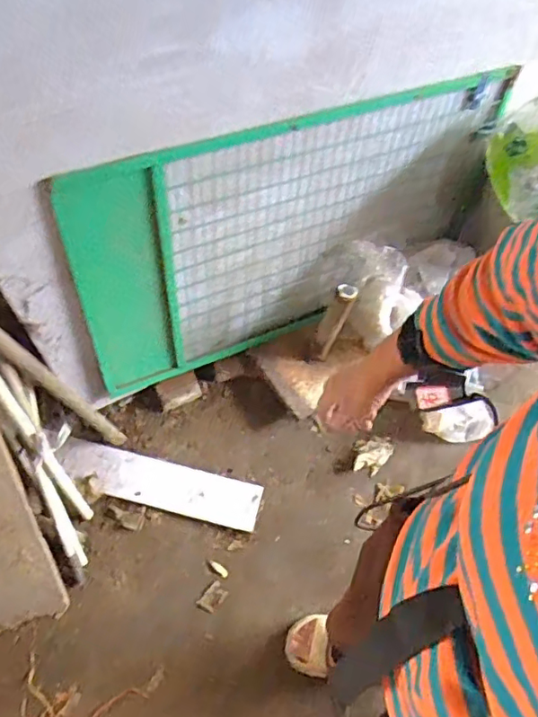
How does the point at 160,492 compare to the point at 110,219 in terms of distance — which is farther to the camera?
the point at 160,492

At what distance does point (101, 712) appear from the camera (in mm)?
1101

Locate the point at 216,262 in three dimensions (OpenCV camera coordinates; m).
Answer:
(-0.116, -0.212, 1.225)

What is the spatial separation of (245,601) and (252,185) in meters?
0.905

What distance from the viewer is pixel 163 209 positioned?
1.057m

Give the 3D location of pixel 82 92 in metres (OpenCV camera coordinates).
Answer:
(-0.284, -0.404, 0.832)

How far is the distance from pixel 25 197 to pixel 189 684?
1.017 meters

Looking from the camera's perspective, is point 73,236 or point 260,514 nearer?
point 73,236

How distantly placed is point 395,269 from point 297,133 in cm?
43.0

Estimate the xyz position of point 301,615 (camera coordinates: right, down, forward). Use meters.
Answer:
(0.072, 0.574, 1.235)

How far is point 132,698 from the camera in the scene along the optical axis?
1.134 metres

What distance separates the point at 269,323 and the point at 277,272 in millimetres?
172

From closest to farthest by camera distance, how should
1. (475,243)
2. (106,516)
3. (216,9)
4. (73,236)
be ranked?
(73,236)
(216,9)
(106,516)
(475,243)

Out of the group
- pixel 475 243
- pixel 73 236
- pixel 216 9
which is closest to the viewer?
pixel 73 236

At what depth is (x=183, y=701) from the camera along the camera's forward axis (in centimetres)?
113.9

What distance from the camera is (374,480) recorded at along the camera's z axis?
139.3 centimetres

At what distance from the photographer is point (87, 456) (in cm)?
134.8

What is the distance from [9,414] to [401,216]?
3.317 feet

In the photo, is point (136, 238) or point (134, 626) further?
point (134, 626)

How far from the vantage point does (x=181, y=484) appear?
4.360 feet

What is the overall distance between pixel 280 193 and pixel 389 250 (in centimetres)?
31.8

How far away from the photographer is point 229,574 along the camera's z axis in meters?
1.249

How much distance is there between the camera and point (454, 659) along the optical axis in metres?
0.335
